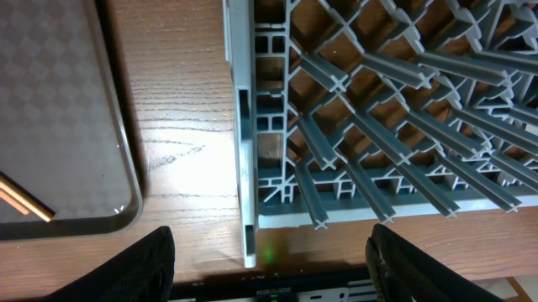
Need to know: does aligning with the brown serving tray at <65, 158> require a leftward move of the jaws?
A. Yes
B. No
A. Yes

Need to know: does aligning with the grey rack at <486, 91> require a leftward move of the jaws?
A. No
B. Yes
A. No

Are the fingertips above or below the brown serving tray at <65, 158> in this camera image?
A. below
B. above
A. below

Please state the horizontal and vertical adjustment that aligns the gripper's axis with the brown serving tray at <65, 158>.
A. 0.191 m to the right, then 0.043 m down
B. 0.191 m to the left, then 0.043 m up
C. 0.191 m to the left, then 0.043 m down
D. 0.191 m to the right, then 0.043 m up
C. 0.191 m to the left, then 0.043 m down

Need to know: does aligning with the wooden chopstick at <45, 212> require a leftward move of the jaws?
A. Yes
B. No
A. Yes

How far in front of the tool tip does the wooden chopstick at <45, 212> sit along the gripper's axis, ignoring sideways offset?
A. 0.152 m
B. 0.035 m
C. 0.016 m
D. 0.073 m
A. 0.152 m

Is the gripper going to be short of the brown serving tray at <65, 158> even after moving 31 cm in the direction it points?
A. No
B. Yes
A. No

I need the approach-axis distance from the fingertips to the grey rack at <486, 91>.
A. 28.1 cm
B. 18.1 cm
B. 18.1 cm

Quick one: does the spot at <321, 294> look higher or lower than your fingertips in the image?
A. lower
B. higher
A. lower

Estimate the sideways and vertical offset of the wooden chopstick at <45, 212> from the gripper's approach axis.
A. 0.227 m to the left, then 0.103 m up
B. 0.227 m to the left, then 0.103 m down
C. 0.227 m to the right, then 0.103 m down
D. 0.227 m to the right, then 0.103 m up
B. 0.227 m to the left, then 0.103 m down

